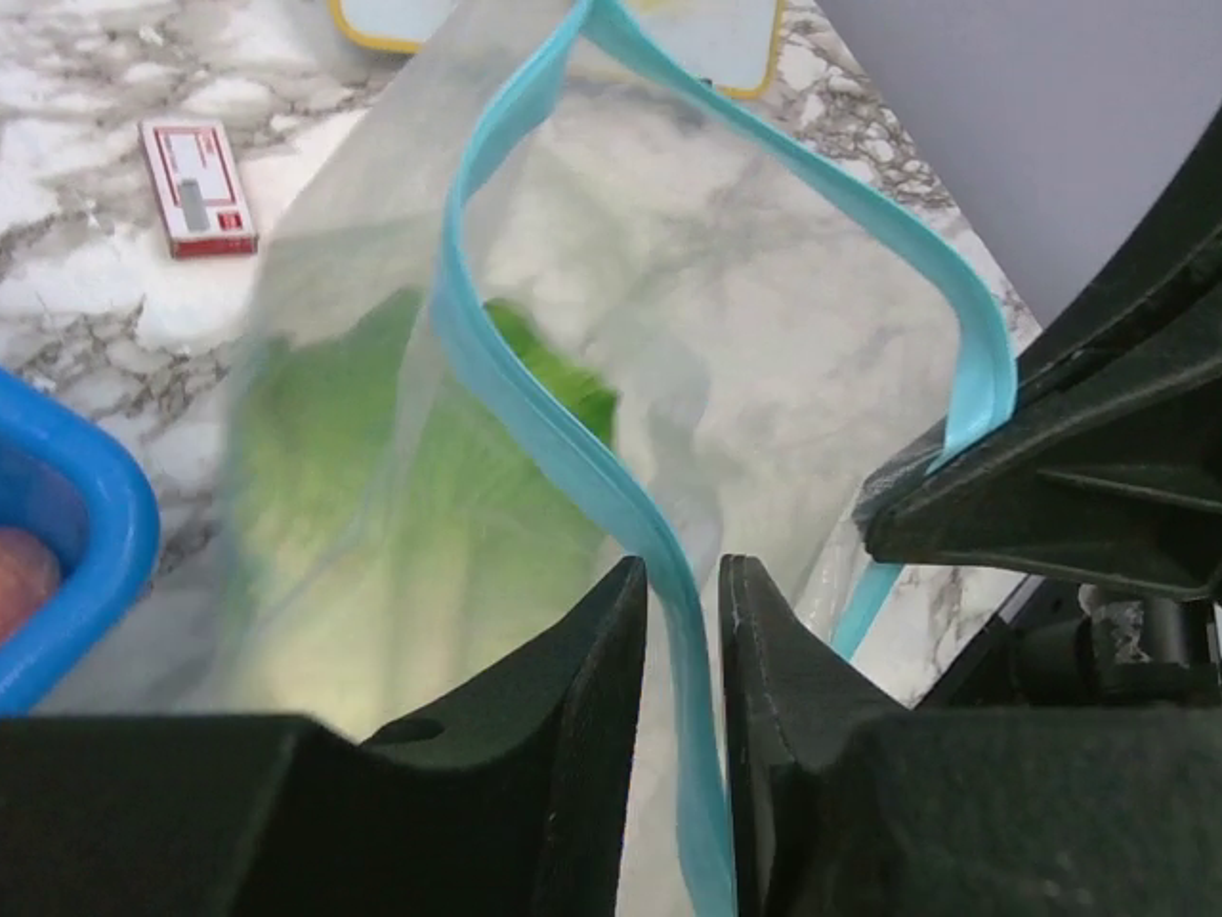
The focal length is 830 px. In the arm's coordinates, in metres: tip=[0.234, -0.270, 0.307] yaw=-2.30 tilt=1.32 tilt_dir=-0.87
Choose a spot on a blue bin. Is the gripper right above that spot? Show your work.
Blue bin: pixel (10, 463)
Spot straight below the gripper: (409, 729)
Gap right in the picture ≈ -0.149 m
Gap up in the picture ≈ 0.064 m
Picture right, in the arm's axes = (cos(yaw), sin(yaw)) = (cos(-2.30), sin(-2.30)) = (-0.666, -0.746)
Picture up, in the arm's axes = (-sin(yaw), cos(yaw)) = (0.746, -0.666)
Move = gap right · picture right + gap up · picture up = -0.149 · (-0.666, -0.746) + 0.064 · (0.746, -0.666) = (0.147, 0.069) m
Target = tip + move = (0.234, -0.270) + (0.147, 0.069) = (0.381, -0.201) m
Distance to move = √(0.147² + 0.069²) = 0.162 m
Lined up (within 0.02 m)? 0.162 ≥ 0.02, so no
